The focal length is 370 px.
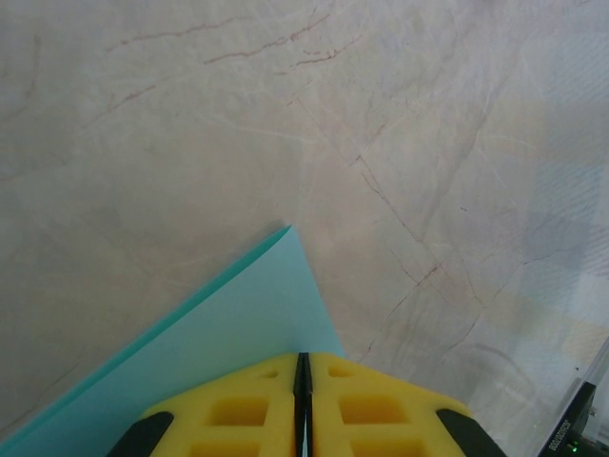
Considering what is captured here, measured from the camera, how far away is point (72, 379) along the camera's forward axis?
5.9 cm

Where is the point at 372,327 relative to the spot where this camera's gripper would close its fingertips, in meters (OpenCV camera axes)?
(0.021, -0.006, 0.018)

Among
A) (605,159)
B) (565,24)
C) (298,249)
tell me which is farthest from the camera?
(605,159)

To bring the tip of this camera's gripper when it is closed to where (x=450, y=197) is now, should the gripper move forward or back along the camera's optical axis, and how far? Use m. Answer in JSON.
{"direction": "forward", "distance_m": 0.028}

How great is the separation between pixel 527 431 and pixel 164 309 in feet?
1.100

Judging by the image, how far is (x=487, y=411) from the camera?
20.9 cm

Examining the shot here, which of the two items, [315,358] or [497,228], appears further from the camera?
[497,228]

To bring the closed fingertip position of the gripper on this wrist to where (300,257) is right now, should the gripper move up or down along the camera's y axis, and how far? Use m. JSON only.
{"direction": "up", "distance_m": 0.029}

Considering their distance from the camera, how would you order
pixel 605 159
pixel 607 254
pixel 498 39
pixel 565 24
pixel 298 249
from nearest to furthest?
1. pixel 298 249
2. pixel 498 39
3. pixel 565 24
4. pixel 605 159
5. pixel 607 254

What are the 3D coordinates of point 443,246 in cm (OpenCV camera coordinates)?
(4.9, 0.6, 12.6)

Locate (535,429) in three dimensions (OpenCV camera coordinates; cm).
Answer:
(19.6, 16.6, 30.7)

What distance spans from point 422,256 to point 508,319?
0.107m

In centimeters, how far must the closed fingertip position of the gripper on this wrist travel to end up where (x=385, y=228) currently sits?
4.3

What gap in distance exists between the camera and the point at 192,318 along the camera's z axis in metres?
0.070

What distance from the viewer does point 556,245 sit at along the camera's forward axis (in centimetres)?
21.2

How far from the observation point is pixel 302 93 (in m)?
0.073

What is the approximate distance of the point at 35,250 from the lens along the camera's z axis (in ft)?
0.169

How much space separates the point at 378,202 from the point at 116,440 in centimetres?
7.6

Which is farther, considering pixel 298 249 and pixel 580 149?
pixel 580 149

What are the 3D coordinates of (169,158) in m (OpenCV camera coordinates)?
(-0.021, -0.011, 0.060)

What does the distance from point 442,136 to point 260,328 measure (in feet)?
0.247

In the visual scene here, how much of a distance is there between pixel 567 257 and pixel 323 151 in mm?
229

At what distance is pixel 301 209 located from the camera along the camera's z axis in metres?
0.081

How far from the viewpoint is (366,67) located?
8.2cm

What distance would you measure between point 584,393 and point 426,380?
403mm

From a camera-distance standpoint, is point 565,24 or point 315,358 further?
point 565,24

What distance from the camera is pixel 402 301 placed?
0.388ft
